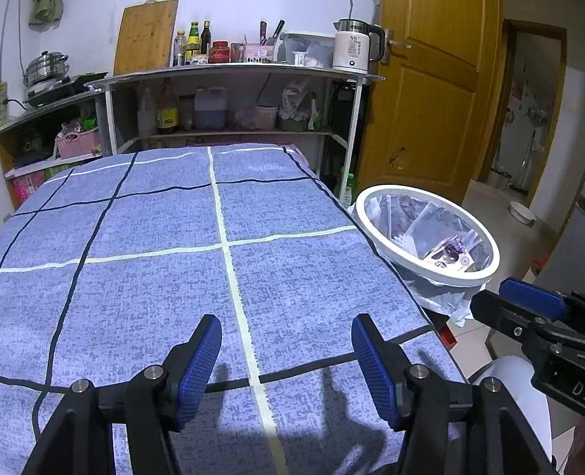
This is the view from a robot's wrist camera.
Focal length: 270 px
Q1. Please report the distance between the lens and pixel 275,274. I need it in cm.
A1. Its depth is about 25.0 centimeters.

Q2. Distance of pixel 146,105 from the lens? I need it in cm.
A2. 103.4 centimeters or so.

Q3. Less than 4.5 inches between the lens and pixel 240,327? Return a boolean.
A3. False

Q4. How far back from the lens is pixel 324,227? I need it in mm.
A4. Its depth is about 322 millimeters.

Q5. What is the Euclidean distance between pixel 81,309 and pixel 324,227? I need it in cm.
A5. They're about 28.1 centimeters apart.

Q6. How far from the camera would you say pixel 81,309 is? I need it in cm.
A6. Estimated at 18.1 centimeters.

